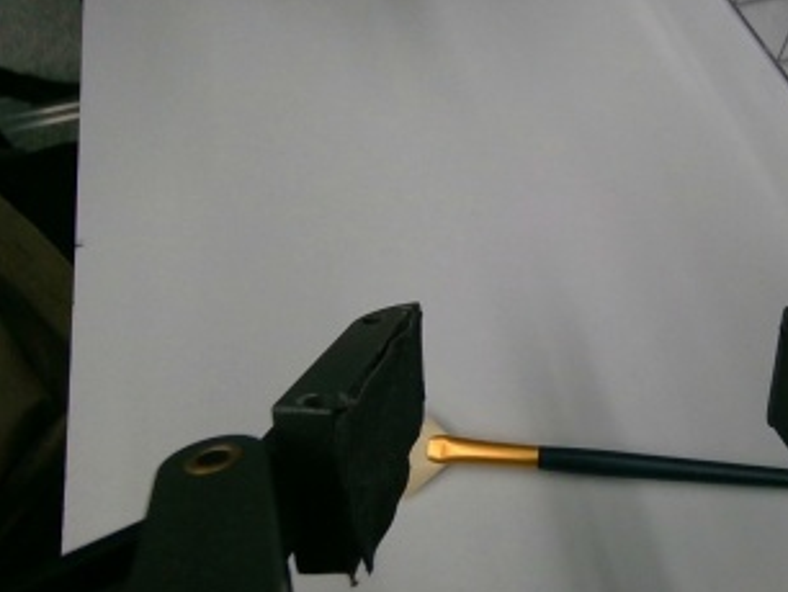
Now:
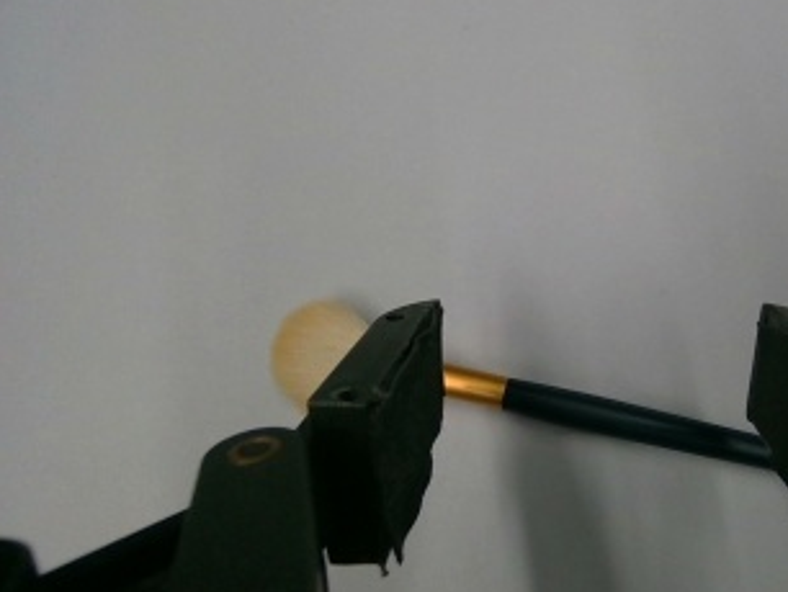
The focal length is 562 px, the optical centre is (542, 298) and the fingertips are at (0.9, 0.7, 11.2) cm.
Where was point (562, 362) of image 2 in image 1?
[593, 427]
